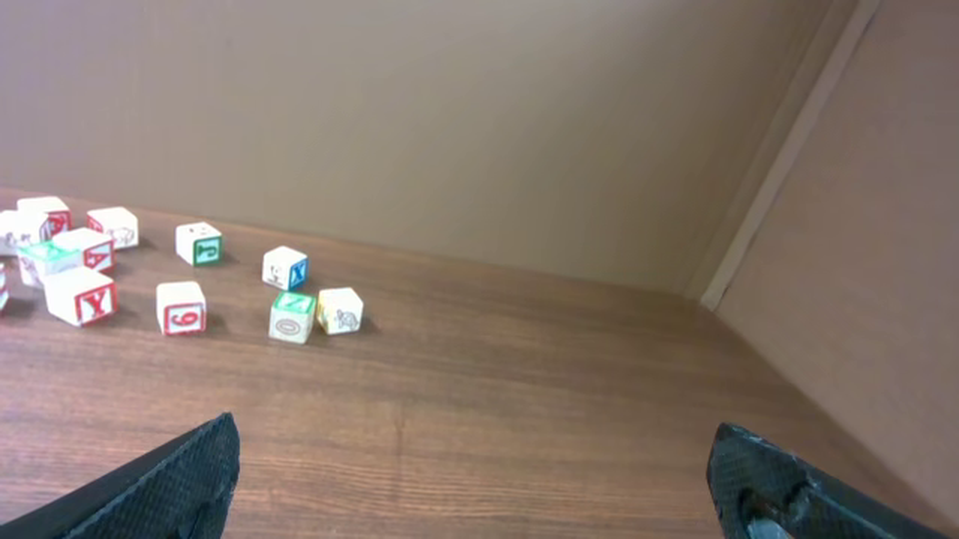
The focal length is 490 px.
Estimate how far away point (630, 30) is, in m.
0.565
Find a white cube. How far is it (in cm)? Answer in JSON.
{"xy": [81, 289], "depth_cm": 35.6}
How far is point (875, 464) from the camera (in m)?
0.469
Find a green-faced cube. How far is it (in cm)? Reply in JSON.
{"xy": [294, 306], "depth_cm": 40.4}
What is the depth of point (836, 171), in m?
0.589
